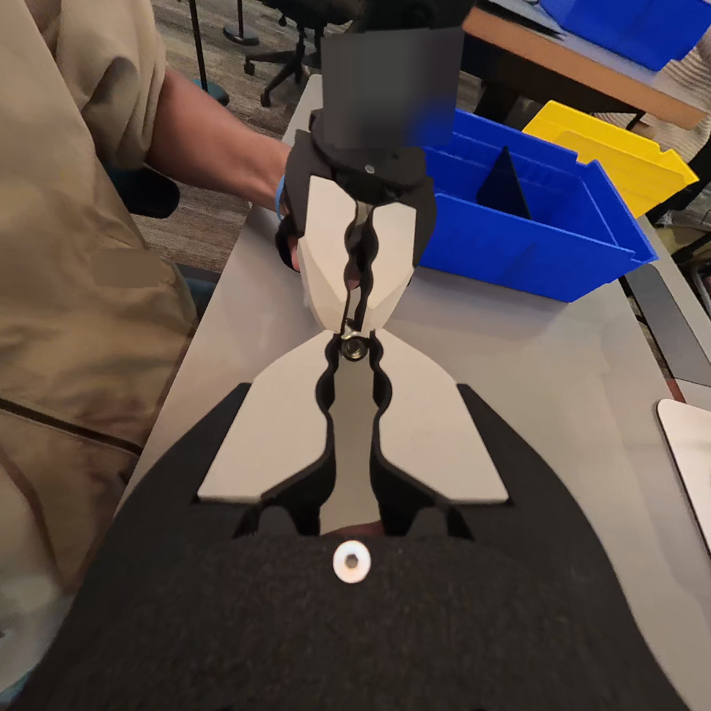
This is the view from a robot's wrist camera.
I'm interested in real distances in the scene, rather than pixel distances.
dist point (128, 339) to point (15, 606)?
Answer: 21.7 cm.
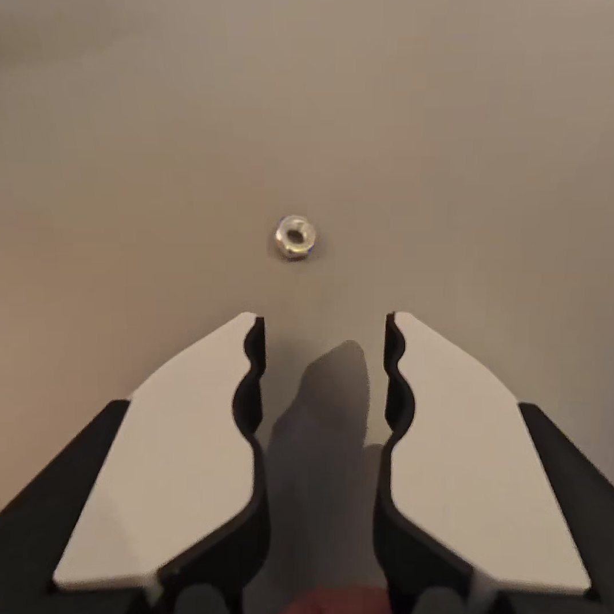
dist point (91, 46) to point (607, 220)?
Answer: 21.2 cm.
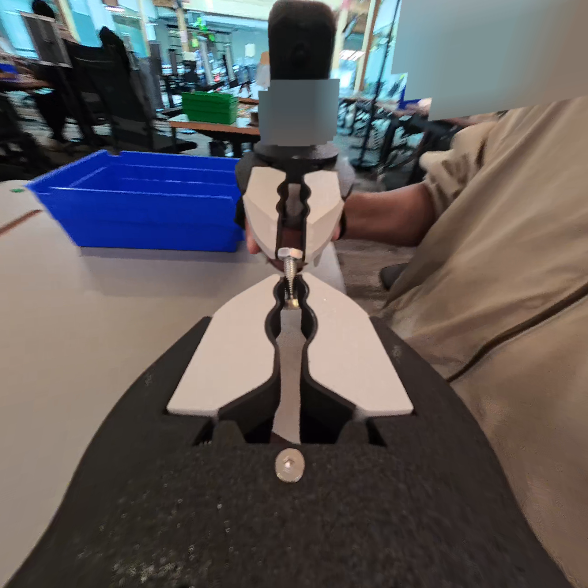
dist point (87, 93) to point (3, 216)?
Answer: 337.6 cm.
